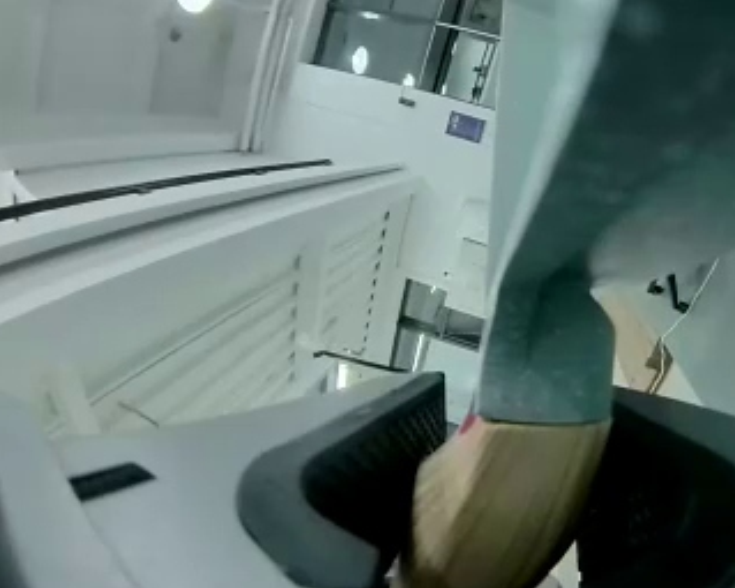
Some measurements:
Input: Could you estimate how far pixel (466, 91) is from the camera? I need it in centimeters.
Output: 401.6 cm
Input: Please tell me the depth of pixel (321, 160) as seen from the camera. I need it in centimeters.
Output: 490.4 cm
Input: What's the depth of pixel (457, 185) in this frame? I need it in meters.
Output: 4.291 m
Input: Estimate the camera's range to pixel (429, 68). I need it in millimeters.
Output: 4007 mm
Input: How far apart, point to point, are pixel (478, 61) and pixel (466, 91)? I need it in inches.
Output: 17.7 in
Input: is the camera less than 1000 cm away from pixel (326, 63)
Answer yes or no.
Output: yes
